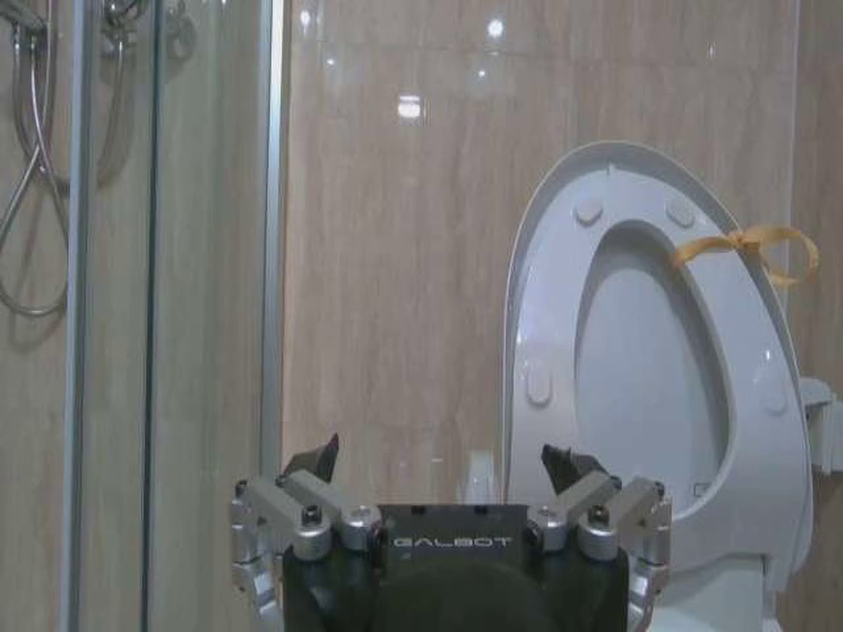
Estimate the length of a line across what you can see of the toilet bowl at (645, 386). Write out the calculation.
True span: about 36.2 cm
Edge pixels: (503, 386), (797, 386)
Apparent span = 797 - 503 = 294 px
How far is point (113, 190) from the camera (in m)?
0.429
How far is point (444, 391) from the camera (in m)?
0.839
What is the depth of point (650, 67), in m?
0.878
